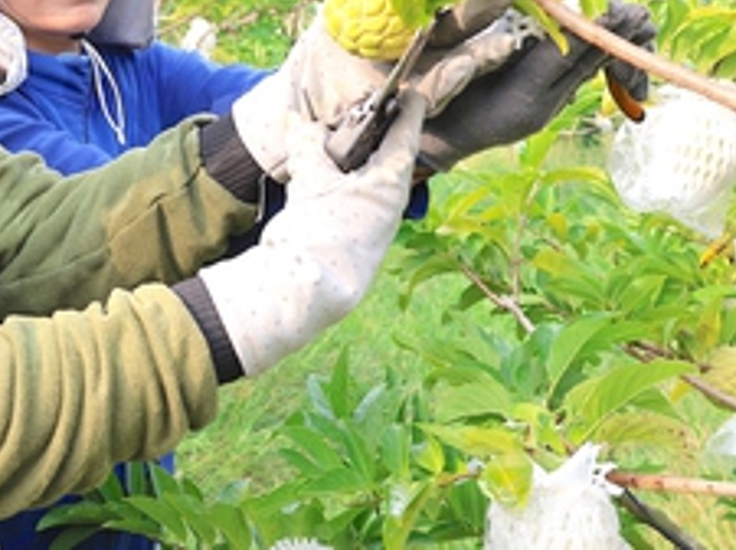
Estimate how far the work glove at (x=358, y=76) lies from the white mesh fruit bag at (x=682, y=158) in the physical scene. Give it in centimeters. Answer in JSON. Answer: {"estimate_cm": 25.4}
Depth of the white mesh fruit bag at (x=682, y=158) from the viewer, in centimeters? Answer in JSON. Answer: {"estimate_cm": 175.6}
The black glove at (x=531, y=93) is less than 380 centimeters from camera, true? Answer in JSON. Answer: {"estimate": true}
